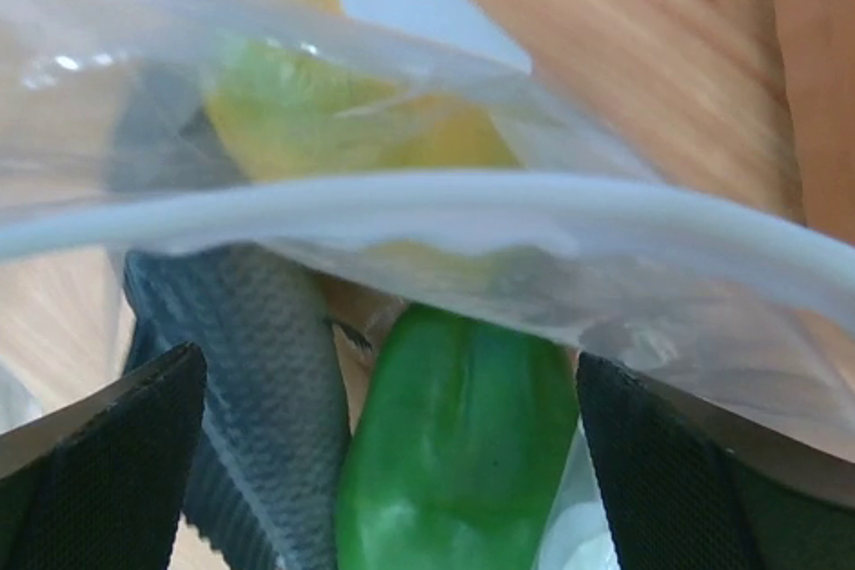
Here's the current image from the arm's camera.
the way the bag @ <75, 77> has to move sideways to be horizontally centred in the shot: right.
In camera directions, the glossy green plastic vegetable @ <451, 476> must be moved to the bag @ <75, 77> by 12.0cm to the left, 11.3cm up and 6.4cm forward.
